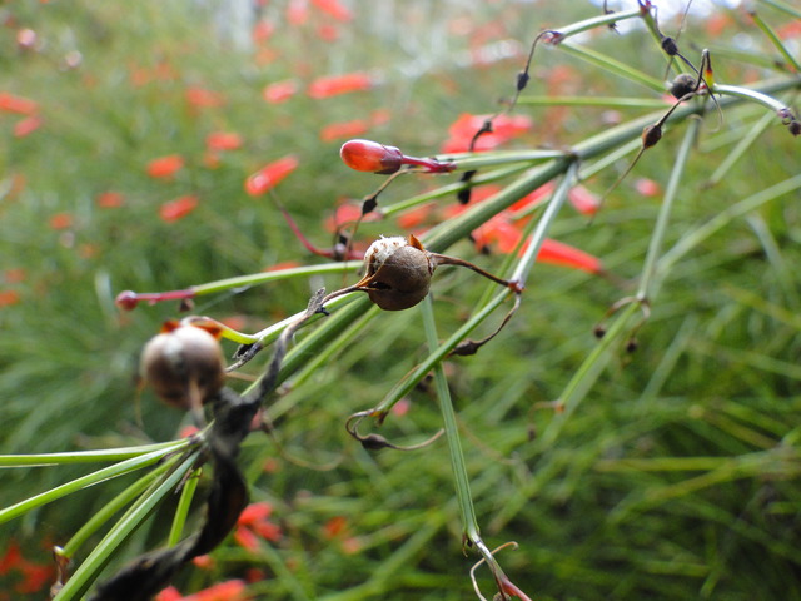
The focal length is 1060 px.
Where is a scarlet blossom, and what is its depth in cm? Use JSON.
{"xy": [567, 257], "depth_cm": 15.9}
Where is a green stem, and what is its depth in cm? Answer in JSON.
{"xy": [452, 431], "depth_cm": 9.1}
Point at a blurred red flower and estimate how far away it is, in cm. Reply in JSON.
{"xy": [487, 139], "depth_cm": 20.1}
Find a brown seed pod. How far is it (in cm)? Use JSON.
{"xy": [183, 366], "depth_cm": 7.5}
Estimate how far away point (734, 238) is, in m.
0.196
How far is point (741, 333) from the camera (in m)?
0.190
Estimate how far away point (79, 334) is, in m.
0.252
